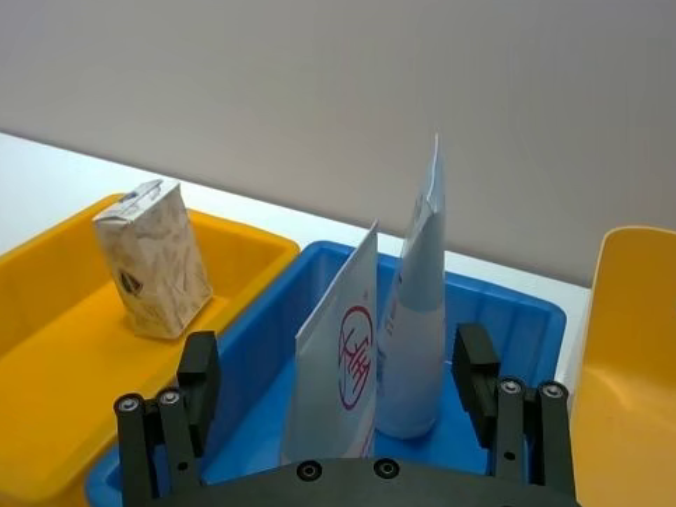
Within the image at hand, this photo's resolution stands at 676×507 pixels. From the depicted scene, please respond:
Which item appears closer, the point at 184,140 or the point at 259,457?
the point at 259,457

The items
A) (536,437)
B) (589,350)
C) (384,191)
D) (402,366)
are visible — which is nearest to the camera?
(536,437)

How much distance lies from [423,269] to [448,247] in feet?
0.913

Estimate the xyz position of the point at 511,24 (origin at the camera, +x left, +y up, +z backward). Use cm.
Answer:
(-12.0, 15.8, -39.2)

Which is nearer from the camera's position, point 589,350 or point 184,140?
point 589,350

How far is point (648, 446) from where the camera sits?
328 mm

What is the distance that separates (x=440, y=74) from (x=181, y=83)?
0.262 metres

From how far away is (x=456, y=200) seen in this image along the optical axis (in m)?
0.481

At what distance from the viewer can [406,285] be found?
248 mm

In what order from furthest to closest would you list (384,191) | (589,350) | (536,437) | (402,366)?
1. (384,191)
2. (589,350)
3. (402,366)
4. (536,437)

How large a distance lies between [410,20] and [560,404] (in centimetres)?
34.9

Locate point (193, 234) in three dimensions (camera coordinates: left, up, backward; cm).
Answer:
(10.2, 1.3, -38.6)

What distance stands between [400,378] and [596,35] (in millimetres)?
266

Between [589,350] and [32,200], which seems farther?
[32,200]

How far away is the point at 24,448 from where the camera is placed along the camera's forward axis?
309 millimetres

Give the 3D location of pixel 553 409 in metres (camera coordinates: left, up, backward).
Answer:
(-0.057, -0.041, -0.145)

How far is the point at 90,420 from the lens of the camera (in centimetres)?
33.3

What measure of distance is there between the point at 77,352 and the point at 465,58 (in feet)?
1.153

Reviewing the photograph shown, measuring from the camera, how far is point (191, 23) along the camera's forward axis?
507 millimetres

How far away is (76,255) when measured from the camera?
40.0cm

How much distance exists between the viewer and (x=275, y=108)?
51.5cm

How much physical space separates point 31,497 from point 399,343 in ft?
0.571

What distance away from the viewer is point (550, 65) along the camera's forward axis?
15.55 inches
